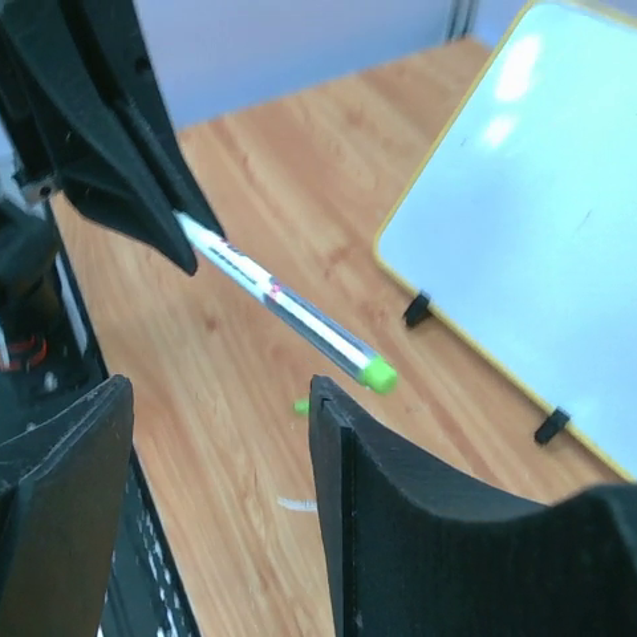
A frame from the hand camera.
<question>Where is the green cap near (378, 374) left-right relative to the gripper fingers, and how far, in meters? Use a full sentence.</question>
<answer>For the fingers to line up with the green cap near (378, 374), the hand should shift 0.05 m to the right.</answer>
<question>How far are the gripper fingertips from the marker near (344, 348), in meters? Use a full sentence.</question>
<answer>The Euclidean distance from the gripper fingertips to the marker near (344, 348) is 0.04 m.</answer>
